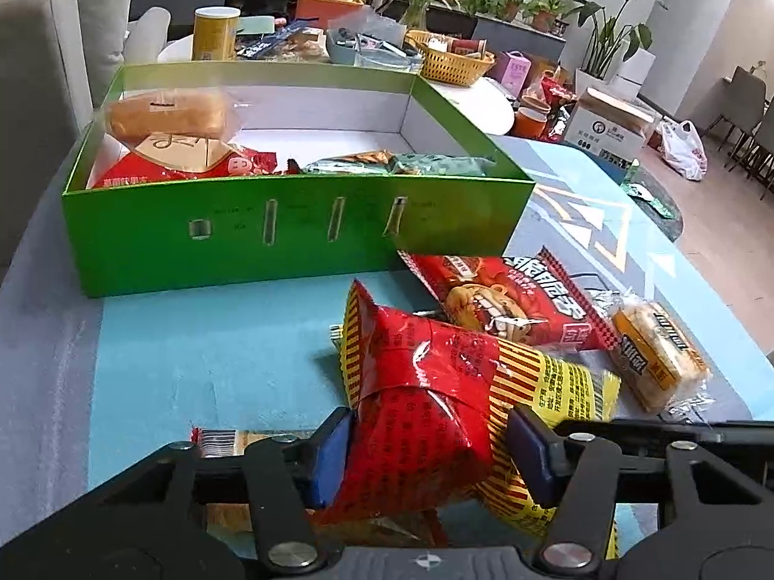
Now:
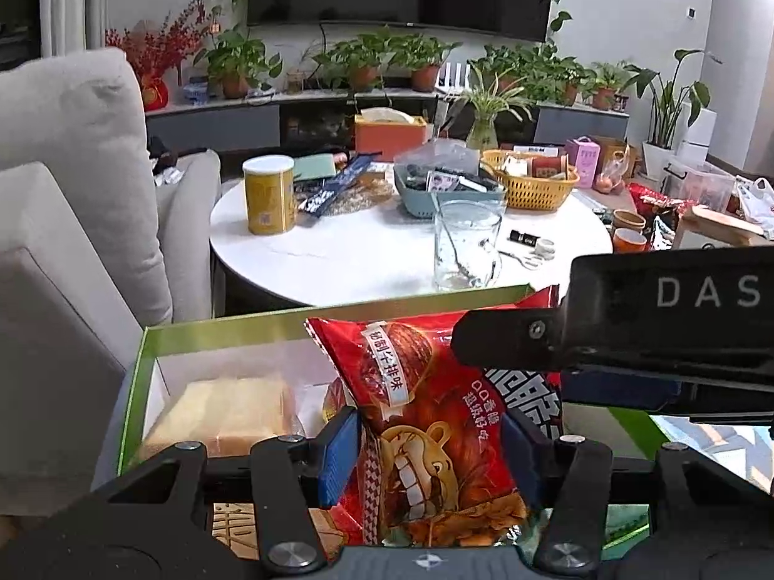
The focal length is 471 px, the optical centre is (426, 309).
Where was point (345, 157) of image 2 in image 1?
[285, 20]
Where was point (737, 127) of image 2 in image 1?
[676, 75]
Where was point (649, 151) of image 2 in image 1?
[581, 77]
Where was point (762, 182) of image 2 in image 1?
[687, 125]
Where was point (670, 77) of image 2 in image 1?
[614, 13]
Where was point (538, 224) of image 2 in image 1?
[449, 93]
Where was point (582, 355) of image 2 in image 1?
moved
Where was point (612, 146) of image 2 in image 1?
[544, 64]
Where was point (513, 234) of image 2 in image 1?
hidden
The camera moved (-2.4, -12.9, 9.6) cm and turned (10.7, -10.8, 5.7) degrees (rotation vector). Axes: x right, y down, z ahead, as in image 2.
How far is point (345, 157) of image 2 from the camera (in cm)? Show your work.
Same point in image 1: (285, 20)
Lens distortion: too large to triangulate
Depth by eye ~ 95.3 cm
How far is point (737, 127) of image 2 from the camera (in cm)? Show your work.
Same point in image 1: (676, 75)
Lens distortion: too large to triangulate
Depth by eye ~ 321.2 cm
